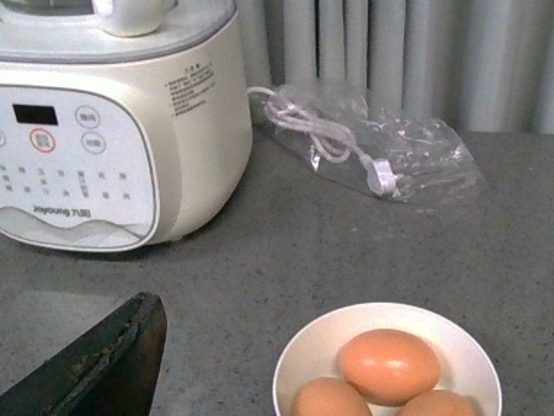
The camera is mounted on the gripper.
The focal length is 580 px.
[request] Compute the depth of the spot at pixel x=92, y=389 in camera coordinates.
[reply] About 0.081 m.
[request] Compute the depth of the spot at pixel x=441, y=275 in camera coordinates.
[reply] About 0.440 m.
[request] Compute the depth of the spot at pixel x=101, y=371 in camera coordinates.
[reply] About 0.083 m.
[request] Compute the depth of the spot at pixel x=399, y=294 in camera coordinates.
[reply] About 0.426 m.
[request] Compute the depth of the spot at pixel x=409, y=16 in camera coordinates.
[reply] About 0.597 m.
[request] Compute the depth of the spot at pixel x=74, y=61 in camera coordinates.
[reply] About 0.383 m.
